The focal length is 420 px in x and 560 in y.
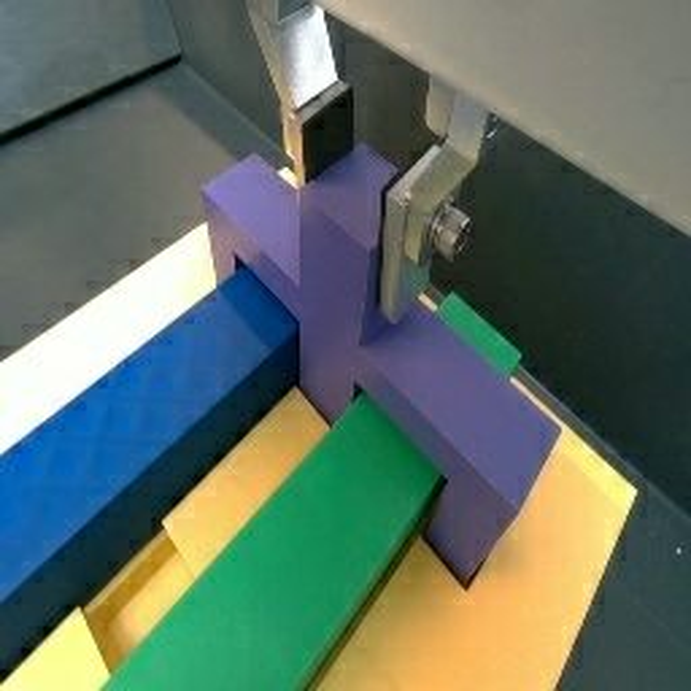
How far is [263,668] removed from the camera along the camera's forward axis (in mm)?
119

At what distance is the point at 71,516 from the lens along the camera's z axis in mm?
135

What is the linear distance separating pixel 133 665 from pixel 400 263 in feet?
0.374

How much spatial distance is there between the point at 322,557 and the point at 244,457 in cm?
5.6

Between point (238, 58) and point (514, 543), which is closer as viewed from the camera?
point (514, 543)

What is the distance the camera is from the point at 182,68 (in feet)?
1.388

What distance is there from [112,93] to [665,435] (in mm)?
479

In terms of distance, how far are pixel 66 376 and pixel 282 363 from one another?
100mm

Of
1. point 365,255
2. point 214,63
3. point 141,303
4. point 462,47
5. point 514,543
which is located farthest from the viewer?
point 214,63

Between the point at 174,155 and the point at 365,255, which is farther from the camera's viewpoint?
the point at 174,155

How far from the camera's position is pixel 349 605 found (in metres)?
0.128

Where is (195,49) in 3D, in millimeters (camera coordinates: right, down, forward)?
(-139, -216, 408)

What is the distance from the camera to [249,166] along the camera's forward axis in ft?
0.623

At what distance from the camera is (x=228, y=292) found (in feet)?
0.600

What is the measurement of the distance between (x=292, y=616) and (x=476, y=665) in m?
0.069

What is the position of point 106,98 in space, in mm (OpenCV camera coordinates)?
(-216, -173, 390)

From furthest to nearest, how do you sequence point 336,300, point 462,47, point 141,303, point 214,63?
point 214,63
point 141,303
point 336,300
point 462,47

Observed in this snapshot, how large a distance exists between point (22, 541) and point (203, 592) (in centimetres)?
5.9

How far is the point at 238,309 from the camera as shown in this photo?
0.588 feet

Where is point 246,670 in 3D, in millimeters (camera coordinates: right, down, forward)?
(-26, 69, 118)

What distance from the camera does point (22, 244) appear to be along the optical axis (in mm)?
299

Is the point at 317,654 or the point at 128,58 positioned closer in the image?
the point at 317,654

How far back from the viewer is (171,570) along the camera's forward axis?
177mm
